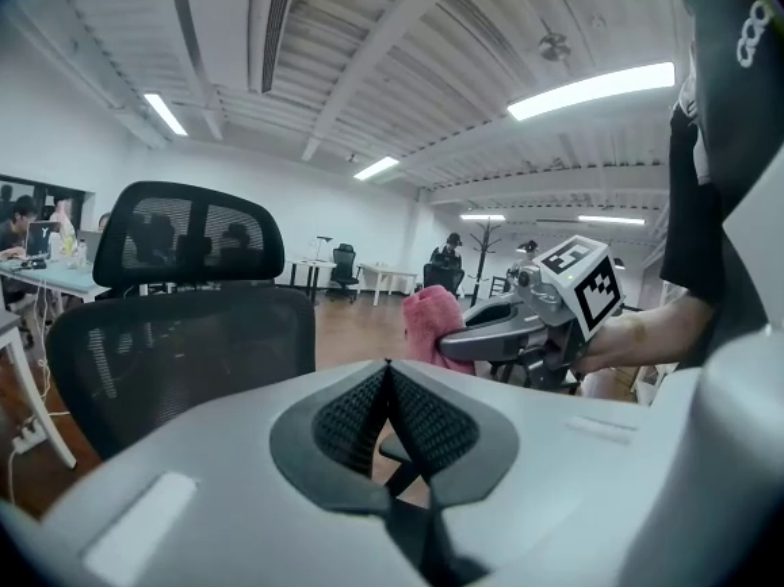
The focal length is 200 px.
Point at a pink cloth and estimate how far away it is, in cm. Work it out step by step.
Pixel: (431, 313)
Endpoints: (408, 340), (462, 327)
Size in the image = √((462 - 408)² + (340 - 327)²) = 56 px
Physical size ≈ 5.8 cm
Depth = focal length × physical size / size in the image = 200 × 5.8 / 56 = 20.7 cm
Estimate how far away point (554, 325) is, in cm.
14.4
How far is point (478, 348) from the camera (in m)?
0.175
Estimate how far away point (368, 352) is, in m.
2.135
